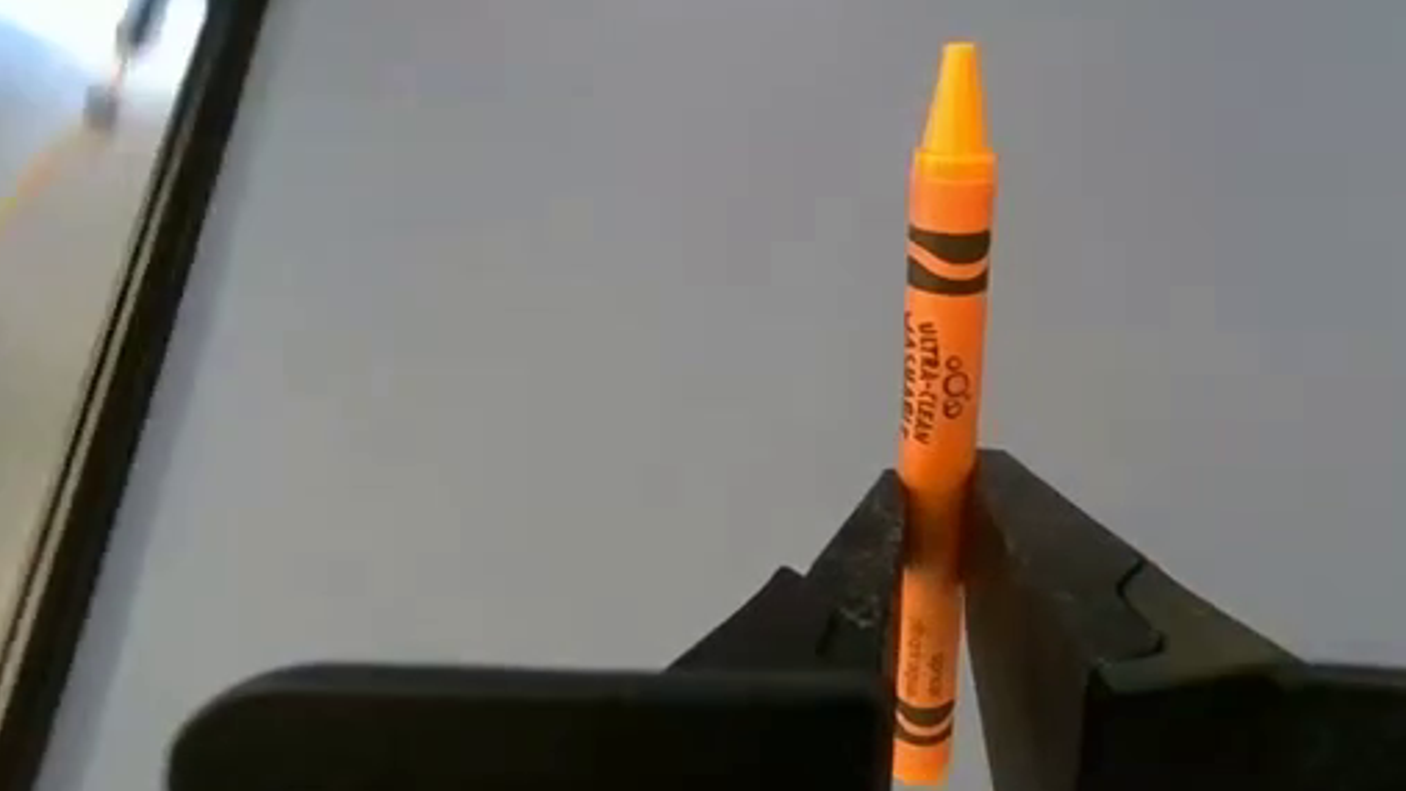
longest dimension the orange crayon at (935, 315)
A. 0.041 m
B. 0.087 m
B
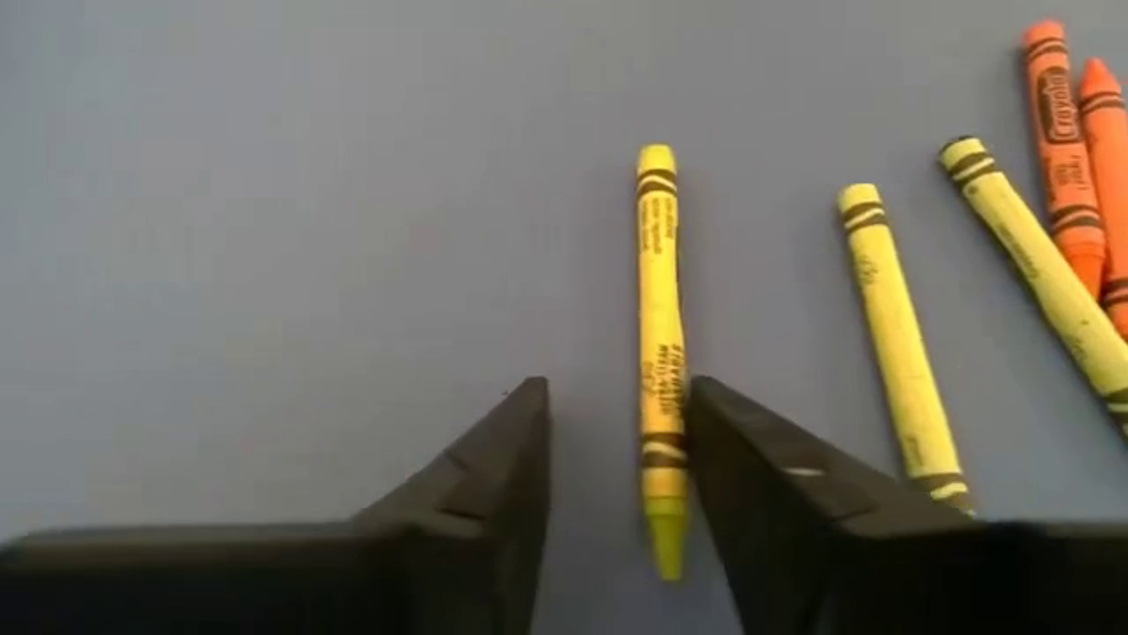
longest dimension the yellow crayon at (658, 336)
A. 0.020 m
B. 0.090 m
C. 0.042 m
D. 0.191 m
B
